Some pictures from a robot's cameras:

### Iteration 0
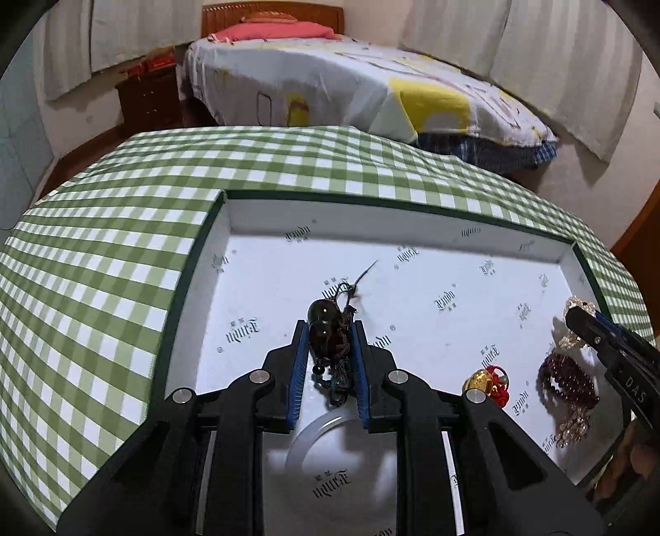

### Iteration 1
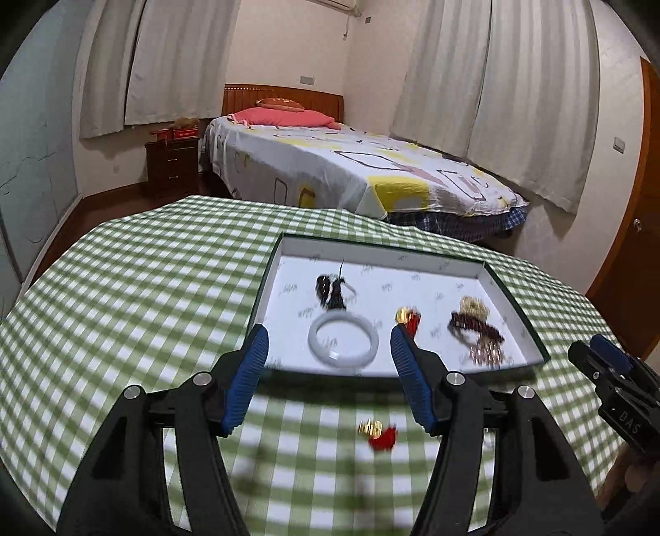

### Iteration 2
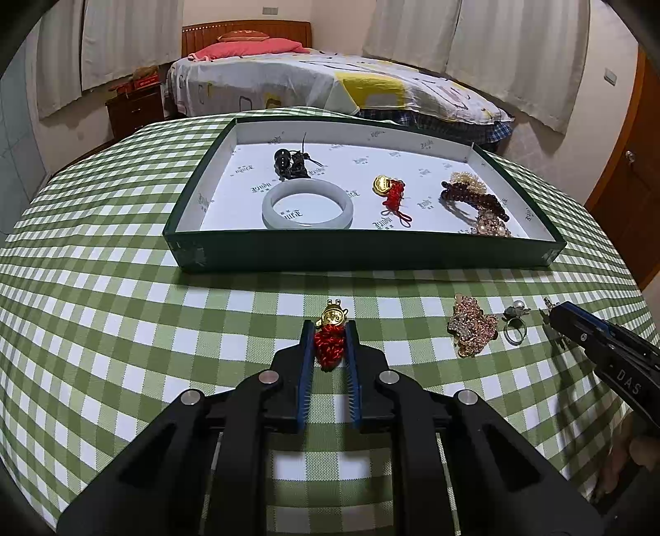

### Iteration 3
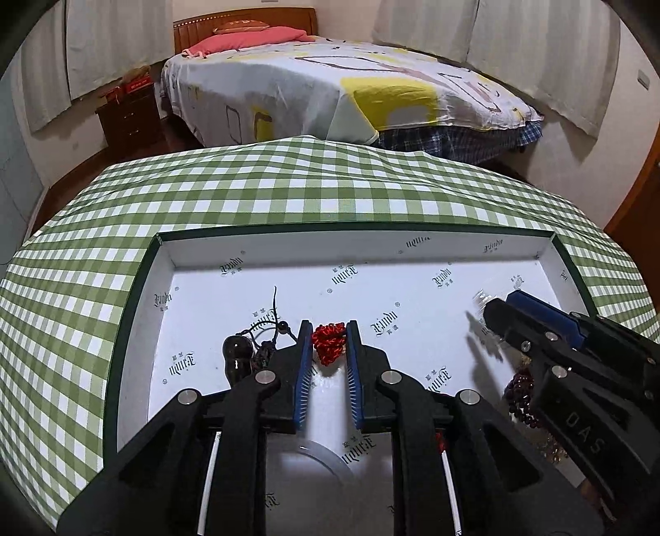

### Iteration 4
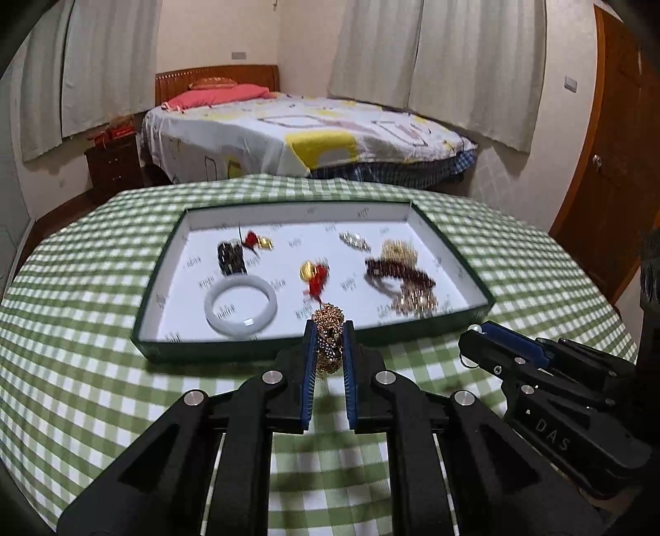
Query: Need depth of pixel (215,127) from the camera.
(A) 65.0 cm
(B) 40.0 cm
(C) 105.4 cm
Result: (A)
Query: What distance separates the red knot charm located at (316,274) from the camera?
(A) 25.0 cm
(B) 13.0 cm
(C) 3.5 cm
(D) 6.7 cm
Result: (A)
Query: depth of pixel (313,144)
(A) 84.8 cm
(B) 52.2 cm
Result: (B)
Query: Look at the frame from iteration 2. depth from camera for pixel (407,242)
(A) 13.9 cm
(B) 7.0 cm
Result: (A)
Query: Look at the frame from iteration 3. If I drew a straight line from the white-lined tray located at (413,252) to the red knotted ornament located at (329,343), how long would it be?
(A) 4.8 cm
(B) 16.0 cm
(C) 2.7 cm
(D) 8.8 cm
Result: (D)
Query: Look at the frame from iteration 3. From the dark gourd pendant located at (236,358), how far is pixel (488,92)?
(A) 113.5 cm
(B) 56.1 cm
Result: (A)
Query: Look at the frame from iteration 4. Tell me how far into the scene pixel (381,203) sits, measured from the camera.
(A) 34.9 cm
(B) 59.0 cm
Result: (A)
